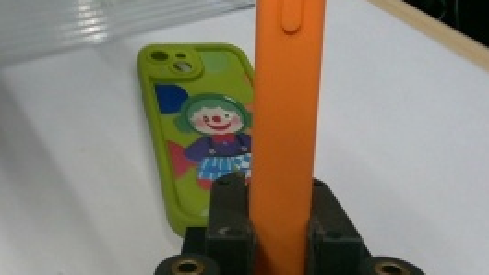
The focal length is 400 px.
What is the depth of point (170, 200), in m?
0.189
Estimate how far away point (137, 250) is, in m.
0.183
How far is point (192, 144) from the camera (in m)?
0.217
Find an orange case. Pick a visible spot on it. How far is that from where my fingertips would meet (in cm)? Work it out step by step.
Where the fingertips would meet: pixel (258, 198), depth ~ 11.2 cm
Orange case: pixel (285, 128), depth ~ 7.3 cm
Forward = object depth - fingertip depth = 7.3 - 11.2 = -3.9 cm
Right of the fingertips ~ 0.2 cm
Down from the fingertips ~ -1.5 cm
Straight-line distance = sqrt(forward**2 + right**2 + down**2) = sqrt((-3.9)**2 + 0.2**2 + (-1.5)**2) = 4.2 cm
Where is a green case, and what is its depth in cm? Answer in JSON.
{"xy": [192, 111], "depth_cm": 23.5}
